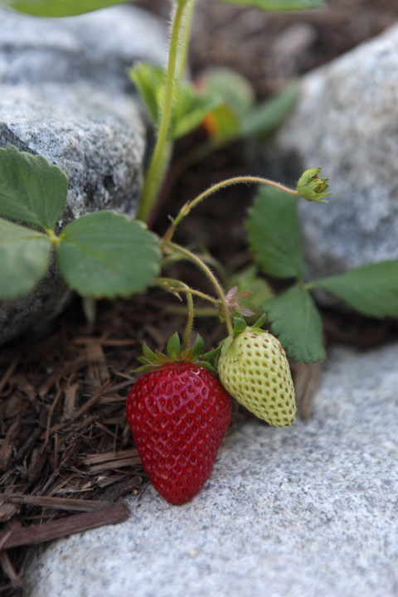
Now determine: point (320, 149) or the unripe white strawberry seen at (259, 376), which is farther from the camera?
Point (320, 149)
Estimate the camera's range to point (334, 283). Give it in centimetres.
Approx. 23.0 centimetres
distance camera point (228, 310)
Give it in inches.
Approx. 7.6 inches
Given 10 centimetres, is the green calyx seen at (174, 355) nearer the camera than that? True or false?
False
